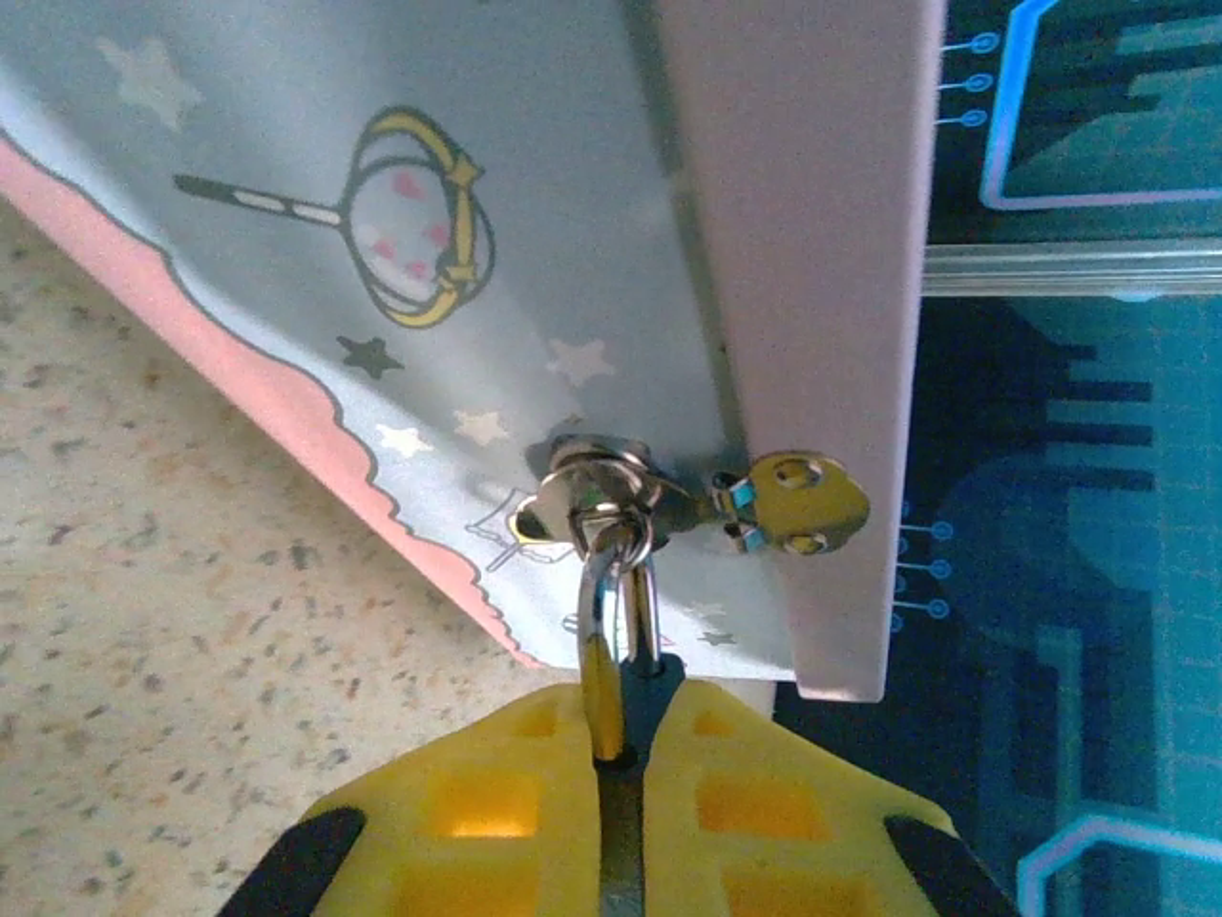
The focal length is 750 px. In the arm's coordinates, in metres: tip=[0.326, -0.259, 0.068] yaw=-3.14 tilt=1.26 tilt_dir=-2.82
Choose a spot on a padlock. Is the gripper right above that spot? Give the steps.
Padlock: pixel (598, 606)
Spot straight below the gripper: (265, 662)
Gap right in the image ≈ -0.009 m, ignoring height (the point only appears right of the landing spot because of the viewpoint)
Gap up in the image ≈ 0.019 m
Image right, in the arm's axes = (cos(yaw), sin(yaw)) = (cos(-3.14), sin(-3.14)) = (-1.000, -0.002)
Image up, in the arm's axes = (-sin(yaw), cos(yaw)) = (0.002, -1.000)
Move = gap right × image right + gap up × image up = -0.009 × (-1.000, -0.002) + 0.019 × (0.002, -1.000) = (0.009, -0.019) m
New position = tip + move = (0.326, -0.259) + (0.009, -0.019) = (0.335, -0.278) m
Distance to move = √(0.009² + (-0.019)²) = 0.021 m
Lined up (within 0.02 m)? 0.021 ≥ 0.02, so no
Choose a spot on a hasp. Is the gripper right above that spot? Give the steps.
Hasp: pixel (587, 486)
Spot straight below the gripper: (265, 662)
Gap right in the image ≈ -0.003 m
Gap up in the image ≈ 0.031 m
Image right, in the arm's axes = (cos(yaw), sin(yaw)) = (cos(-3.14), sin(-3.14)) = (-1.000, -0.002)
Image up, in the arm's axes = (-sin(yaw), cos(yaw)) = (0.002, -1.000)
Move = gap right × image right + gap up × image up = -0.003 × (-1.000, -0.002) + 0.031 × (0.002, -1.000) = (0.003, -0.031) m
New position = tip + move = (0.326, -0.259) + (0.003, -0.031) = (0.329, -0.290) m
Distance to move = √(0.003² + (-0.031)²) = 0.031 m
Lined up (within 0.02 m)? 0.031 ≥ 0.02, so no
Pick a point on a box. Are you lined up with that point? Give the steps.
Box: pixel (363, 285)
Spot straight below the gripper: (265, 662)
Gap right in the image ≈ -0.023 m, ignoring height (the point only appears right of the landing spot because of the viewpoint)
Gap up in the image ≈ 0.053 m
Image right, in the arm's axes = (cos(yaw), sin(yaw)) = (cos(-3.14), sin(-3.14)) = (-1.000, -0.002)
Image up, in the arm's axes = (-sin(yaw), cos(yaw)) = (0.002, -1.000)
Move = gap right × image right + gap up × image up = -0.023 × (-1.000, -0.002) + 0.053 × (0.002, -1.000) = (0.023, -0.053) m
New position = tip + move = (0.326, -0.259) + (0.023, -0.053) = (0.349, -0.312) m
Distance to move = √(0.023² + (-0.053)²) = 0.058 m
Lined up (within 0.02 m)? 0.058 ≥ 0.02, so no
